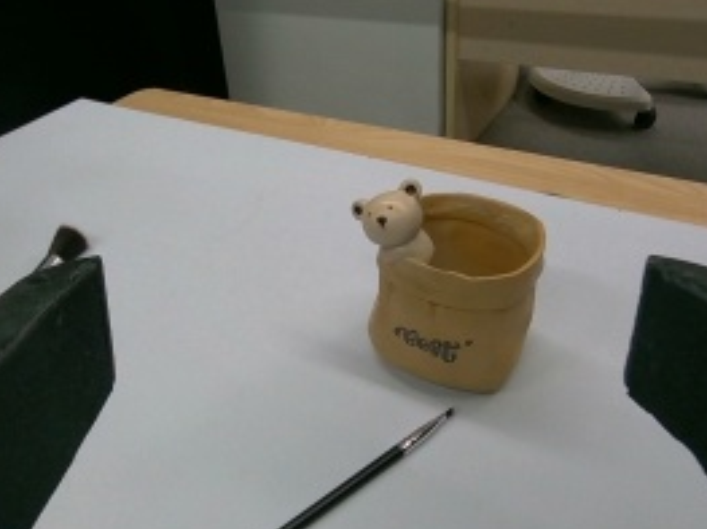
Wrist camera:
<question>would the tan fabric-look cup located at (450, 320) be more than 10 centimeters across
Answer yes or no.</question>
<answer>no</answer>
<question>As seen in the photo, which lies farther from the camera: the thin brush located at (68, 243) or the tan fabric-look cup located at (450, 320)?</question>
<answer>Farther: the thin brush</answer>
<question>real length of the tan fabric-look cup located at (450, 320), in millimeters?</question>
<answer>Maybe 97 millimeters.</answer>
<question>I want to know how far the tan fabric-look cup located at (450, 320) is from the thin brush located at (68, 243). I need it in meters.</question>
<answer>About 0.29 meters, straight-line.</answer>
